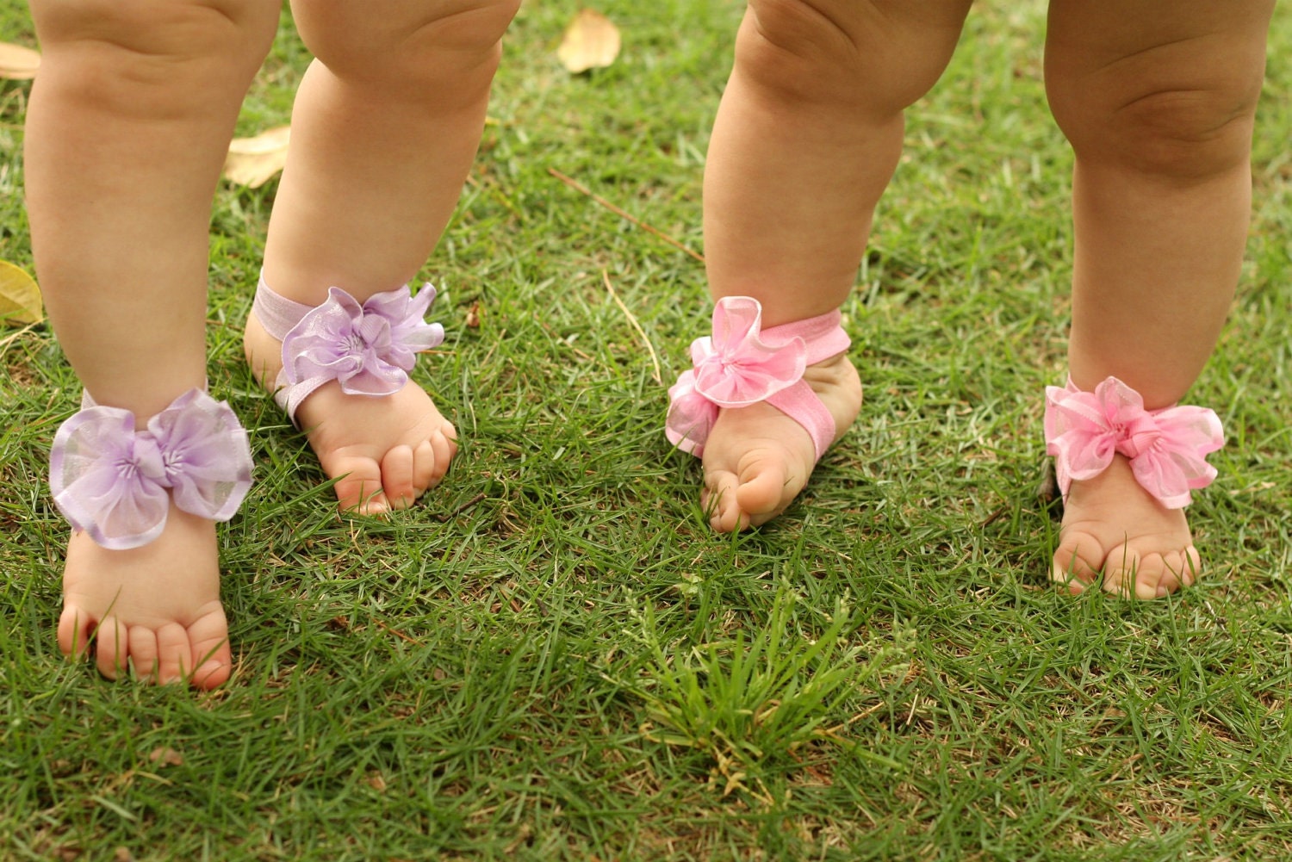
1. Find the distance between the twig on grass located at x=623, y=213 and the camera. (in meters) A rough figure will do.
It's about 0.85 meters away.
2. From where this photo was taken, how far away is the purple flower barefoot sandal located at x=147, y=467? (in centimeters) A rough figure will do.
Roughly 59 centimeters from the viewpoint.
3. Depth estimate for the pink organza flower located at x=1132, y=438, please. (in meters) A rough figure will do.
The camera is 0.71 meters from the pink organza flower located at x=1132, y=438.
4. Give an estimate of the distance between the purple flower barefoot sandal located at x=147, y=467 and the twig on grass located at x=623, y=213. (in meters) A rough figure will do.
It comes to 0.32 meters.
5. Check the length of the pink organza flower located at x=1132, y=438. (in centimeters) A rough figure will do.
close to 7 centimeters
